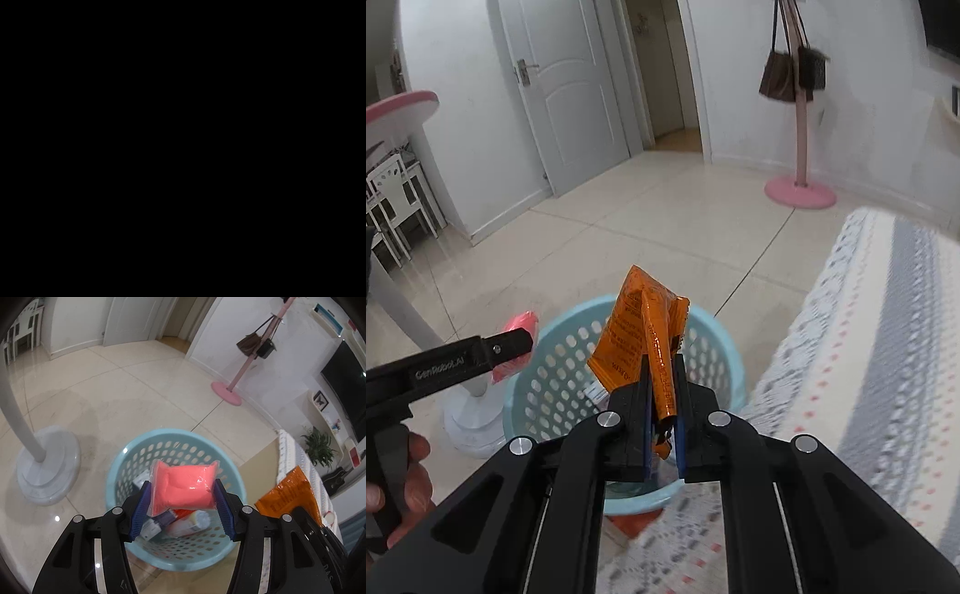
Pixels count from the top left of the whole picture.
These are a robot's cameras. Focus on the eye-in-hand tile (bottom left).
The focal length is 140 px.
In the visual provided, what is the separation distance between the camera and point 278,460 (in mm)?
297

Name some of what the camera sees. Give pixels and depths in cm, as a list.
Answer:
- bottle (190, 522): 29.2 cm
- light blue perforated trash basket (117, 471): 21.2 cm
- pink plastic packet (184, 486): 12.2 cm

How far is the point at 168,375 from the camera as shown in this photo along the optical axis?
1109 millimetres

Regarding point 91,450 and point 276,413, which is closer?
point 91,450

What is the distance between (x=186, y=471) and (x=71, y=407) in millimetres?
828

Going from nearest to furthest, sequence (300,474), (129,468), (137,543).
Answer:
(300,474) < (137,543) < (129,468)

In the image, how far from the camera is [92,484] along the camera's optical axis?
457 mm

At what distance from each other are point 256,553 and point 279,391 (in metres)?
1.63

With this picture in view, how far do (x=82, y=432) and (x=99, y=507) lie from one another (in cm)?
36.5

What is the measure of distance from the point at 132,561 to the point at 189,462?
1.355ft

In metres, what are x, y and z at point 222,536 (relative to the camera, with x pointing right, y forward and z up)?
(0.078, 0.234, -0.175)

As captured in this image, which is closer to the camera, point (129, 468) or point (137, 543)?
point (137, 543)

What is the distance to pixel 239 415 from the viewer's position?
116.3 centimetres

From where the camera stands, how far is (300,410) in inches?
43.78

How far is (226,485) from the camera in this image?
1.027 feet

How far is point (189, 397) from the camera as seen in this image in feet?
3.34

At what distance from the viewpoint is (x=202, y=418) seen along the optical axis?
3.031ft

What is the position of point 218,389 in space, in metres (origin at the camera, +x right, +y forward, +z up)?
(0.339, 1.264, 0.573)
